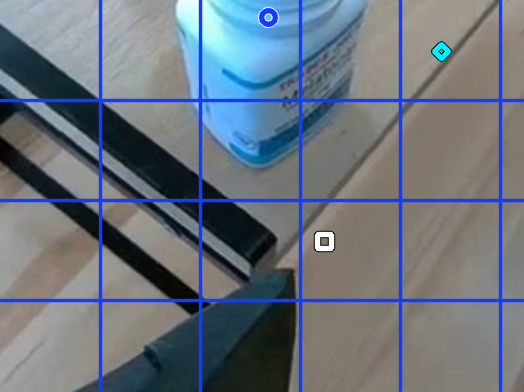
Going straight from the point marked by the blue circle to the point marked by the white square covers 226 millimeters.
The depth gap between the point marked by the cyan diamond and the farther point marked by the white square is 127 millimeters.
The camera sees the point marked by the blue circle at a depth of 165 millimeters.
